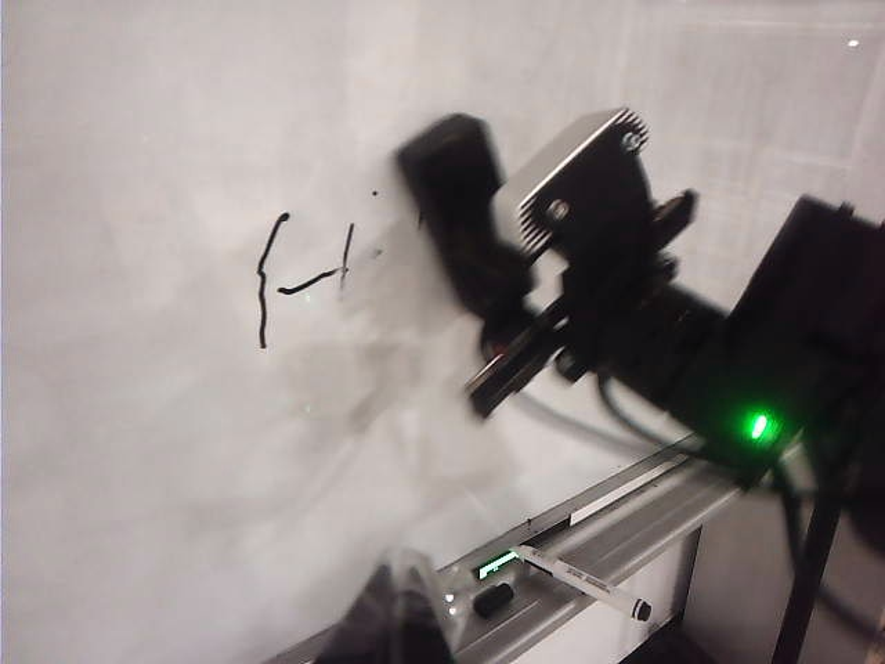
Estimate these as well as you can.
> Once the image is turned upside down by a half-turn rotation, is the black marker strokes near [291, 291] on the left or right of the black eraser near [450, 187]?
right
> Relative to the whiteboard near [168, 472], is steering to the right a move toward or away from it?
away from
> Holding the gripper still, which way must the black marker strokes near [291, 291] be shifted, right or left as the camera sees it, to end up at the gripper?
right
